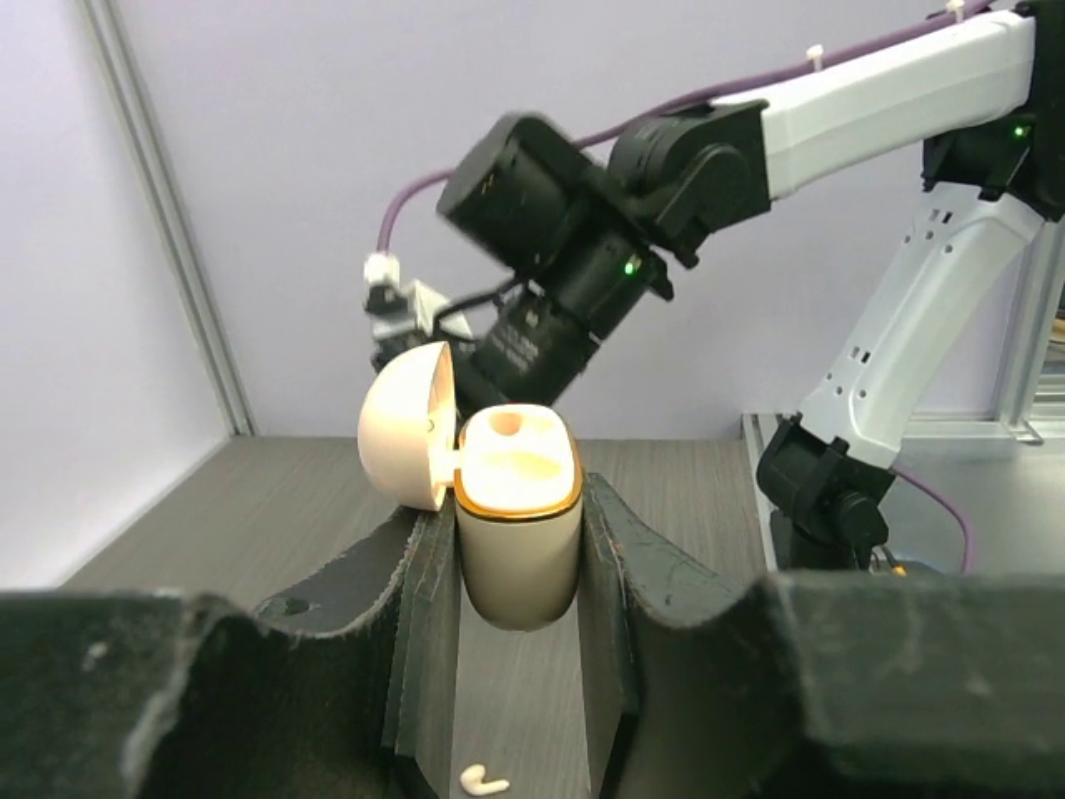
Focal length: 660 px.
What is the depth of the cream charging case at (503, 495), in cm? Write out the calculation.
Physical span ≈ 5.2 cm
Edge pixels: (393, 361), (577, 585)
Span in pixels = sqrt((577 - 393)^2 + (585 - 361)^2) = 290 px
Distance = focal length * physical span / span in pixels = 660 * 5.2 / 290 = 11.8 cm
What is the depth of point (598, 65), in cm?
67.8
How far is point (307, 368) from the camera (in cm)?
91.4
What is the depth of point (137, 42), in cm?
76.3
